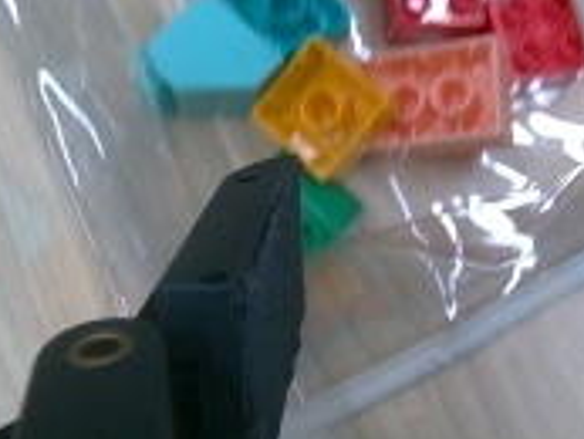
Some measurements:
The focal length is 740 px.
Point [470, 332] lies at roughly 236 millimetres from the camera.
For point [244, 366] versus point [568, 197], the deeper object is point [568, 197].
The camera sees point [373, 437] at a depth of 234 millimetres.
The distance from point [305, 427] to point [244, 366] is 165 millimetres.
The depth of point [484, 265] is 243 millimetres.
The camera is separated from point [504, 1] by 237 millimetres.
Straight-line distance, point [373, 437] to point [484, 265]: 66 millimetres.
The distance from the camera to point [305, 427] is 232 millimetres.
